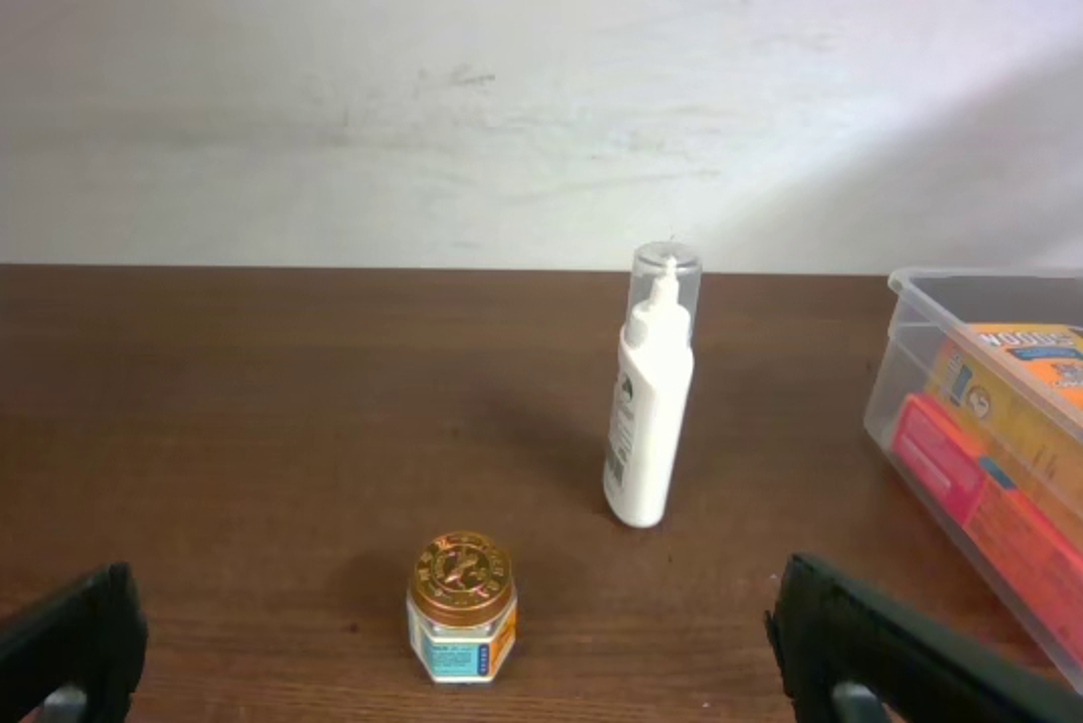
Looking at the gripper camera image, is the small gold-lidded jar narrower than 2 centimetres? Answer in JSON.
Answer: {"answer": false}
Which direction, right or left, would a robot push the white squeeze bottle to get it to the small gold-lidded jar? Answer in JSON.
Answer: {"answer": "left"}
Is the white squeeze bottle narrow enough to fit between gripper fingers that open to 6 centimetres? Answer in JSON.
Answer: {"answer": true}
